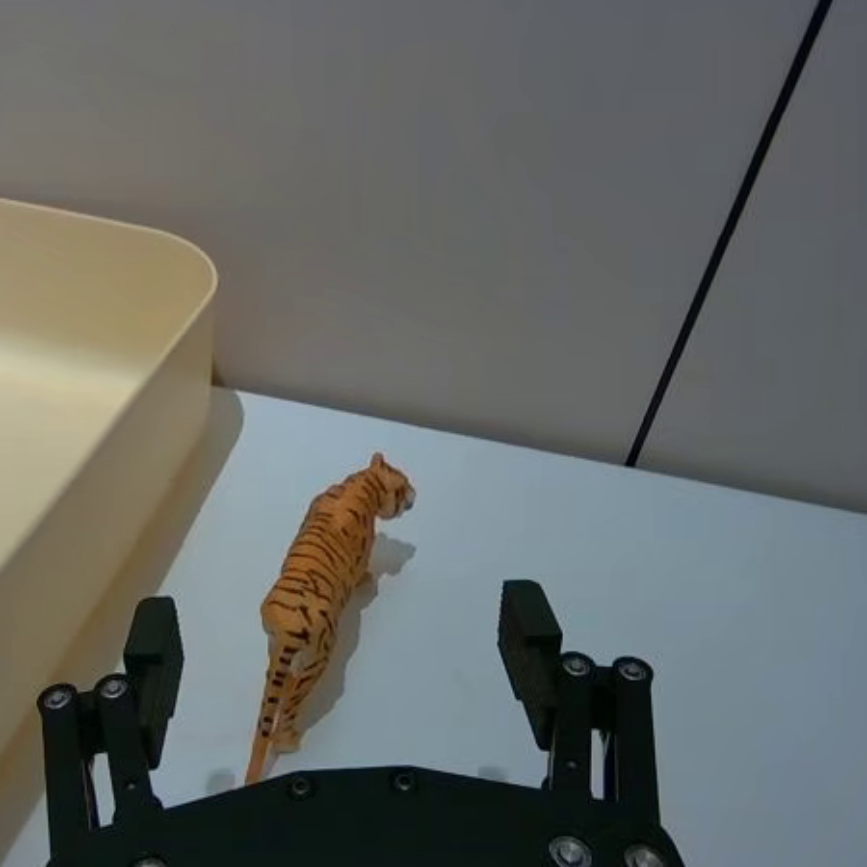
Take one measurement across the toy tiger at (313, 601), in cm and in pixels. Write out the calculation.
True size ≈ 10.3 cm
Endpoints: (256, 723), (383, 455)
Apparent size = √((383 − 256)² + (723 − 455)²) = 297 px
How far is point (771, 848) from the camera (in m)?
0.243
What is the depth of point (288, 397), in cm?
39.7
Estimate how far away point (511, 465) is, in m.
0.357
